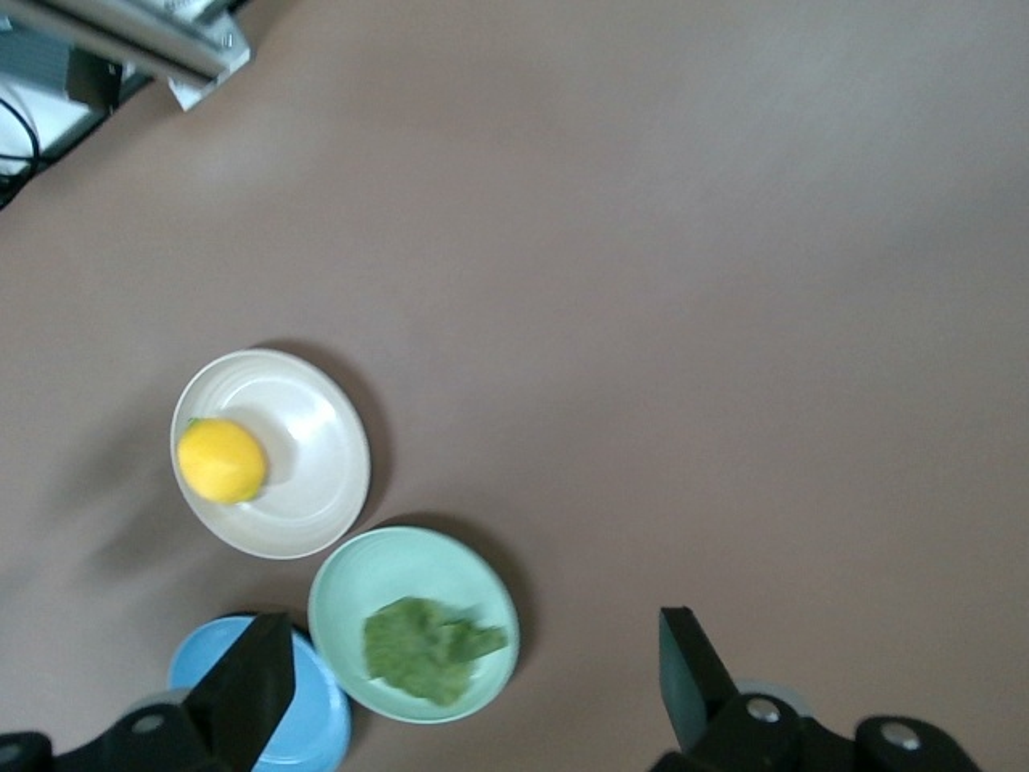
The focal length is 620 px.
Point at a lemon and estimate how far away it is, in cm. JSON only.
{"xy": [222, 465], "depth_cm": 54.4}
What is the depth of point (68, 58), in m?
0.496
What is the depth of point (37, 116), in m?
0.556
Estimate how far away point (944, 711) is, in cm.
52.1
